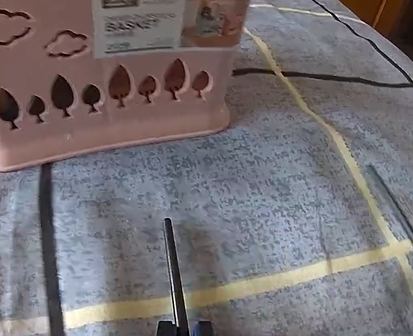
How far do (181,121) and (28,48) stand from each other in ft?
0.30

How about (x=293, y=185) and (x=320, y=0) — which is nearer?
(x=293, y=185)

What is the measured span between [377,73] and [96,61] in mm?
264

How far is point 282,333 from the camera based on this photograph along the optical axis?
12.4cm

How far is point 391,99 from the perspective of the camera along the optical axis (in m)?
0.27

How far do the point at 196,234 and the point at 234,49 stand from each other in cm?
9.4

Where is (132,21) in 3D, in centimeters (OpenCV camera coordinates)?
(-3.0, -6.4, 13.6)

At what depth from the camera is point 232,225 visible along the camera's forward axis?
6.12 inches

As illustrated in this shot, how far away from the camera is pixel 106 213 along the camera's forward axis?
0.15m

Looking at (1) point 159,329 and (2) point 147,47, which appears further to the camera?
(2) point 147,47

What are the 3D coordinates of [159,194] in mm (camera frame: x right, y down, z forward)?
(-22, 13, 160)

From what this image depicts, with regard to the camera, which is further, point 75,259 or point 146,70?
point 146,70

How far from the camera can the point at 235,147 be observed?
0.622 feet

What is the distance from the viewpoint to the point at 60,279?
0.410 feet

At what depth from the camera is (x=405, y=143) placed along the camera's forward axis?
8.80 inches

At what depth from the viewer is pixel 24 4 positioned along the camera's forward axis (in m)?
0.11

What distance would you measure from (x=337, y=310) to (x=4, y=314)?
14.3 cm
